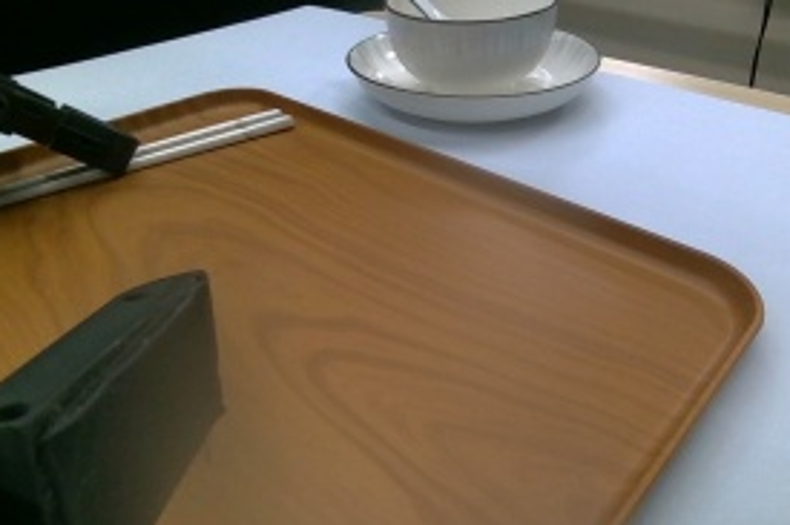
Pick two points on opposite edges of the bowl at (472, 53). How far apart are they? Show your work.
True size ~ 10.2 cm
Edges: (389, 35), (550, 35)
Size in the image = 550 - 389 = 161 px
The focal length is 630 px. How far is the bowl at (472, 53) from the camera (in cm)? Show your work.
Depth = focal length * true size / size in the image = 630 * 10.2 / 161 = 39.9 cm
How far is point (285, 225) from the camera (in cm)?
30.7
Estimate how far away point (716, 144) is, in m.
0.388
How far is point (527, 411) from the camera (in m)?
0.209
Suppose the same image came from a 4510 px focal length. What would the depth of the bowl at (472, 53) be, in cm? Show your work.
Depth = focal length * true size / size in the image = 4510 * 10.2 / 161 = 285.7 cm
